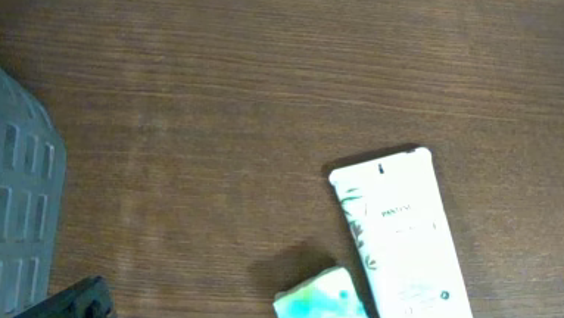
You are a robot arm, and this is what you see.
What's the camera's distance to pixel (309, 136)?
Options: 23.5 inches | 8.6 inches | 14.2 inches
14.2 inches
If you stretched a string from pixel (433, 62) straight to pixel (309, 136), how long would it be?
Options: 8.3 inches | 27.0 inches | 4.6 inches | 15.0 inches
4.6 inches
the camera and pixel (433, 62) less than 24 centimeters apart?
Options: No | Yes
No
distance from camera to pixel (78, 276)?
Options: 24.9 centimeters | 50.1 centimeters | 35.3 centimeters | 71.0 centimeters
35.3 centimeters
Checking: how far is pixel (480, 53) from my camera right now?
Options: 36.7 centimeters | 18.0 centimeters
36.7 centimeters
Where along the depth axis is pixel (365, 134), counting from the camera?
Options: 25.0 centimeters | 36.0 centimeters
36.0 centimeters
